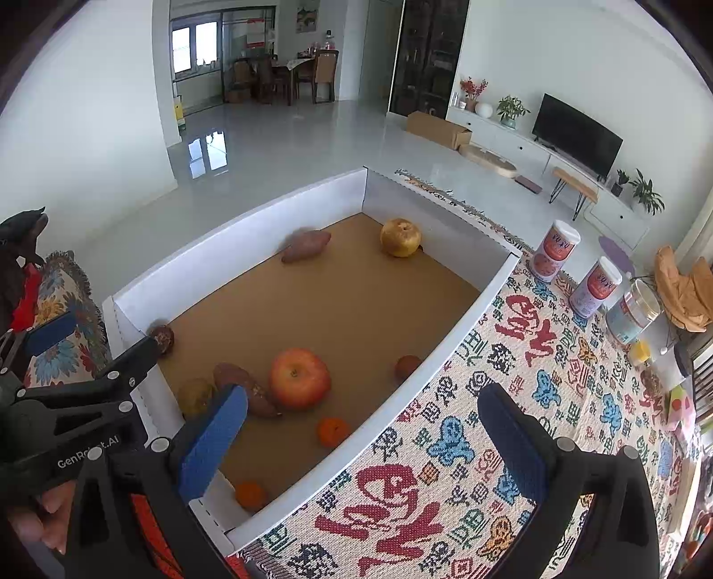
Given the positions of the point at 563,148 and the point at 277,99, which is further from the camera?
the point at 277,99

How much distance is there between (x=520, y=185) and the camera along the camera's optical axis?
2.022 meters

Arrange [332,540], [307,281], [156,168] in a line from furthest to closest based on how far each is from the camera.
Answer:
[156,168]
[307,281]
[332,540]

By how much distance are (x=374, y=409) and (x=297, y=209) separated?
30.1 cm

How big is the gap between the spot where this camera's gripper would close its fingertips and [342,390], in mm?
183

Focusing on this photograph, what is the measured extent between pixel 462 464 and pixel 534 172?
9.174 feet

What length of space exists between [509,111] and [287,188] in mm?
2295

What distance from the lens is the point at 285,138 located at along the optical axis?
83.93 inches

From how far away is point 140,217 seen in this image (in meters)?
1.305

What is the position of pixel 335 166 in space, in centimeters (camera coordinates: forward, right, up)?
(180.7, -18.3, 101.6)

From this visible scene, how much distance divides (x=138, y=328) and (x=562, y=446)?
42.4cm

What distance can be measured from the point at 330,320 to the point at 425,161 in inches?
85.28

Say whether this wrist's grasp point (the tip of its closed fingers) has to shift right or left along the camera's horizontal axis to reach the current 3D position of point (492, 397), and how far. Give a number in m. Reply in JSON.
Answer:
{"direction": "right", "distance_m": 0.050}

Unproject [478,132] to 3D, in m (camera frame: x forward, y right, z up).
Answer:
(2.213, 1.209, 1.793)

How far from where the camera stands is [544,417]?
296 millimetres

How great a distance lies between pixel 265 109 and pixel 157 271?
12.798 feet

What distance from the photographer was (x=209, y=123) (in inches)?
101.46

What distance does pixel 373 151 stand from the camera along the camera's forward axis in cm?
204.5

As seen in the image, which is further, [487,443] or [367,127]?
[367,127]

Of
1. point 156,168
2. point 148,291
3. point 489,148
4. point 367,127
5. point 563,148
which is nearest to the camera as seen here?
point 148,291

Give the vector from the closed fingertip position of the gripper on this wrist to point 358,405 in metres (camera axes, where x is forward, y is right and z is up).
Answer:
(0.163, -0.003, -0.073)

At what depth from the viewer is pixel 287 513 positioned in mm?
146

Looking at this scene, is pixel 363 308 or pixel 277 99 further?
pixel 277 99

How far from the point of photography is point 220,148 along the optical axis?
197.6 cm

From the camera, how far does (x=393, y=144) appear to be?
2194 millimetres

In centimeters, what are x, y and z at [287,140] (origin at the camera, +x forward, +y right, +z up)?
(209.8, -66.4, 150.1)

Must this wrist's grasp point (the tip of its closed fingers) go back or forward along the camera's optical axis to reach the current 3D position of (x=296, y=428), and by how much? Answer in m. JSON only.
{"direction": "forward", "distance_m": 0.140}
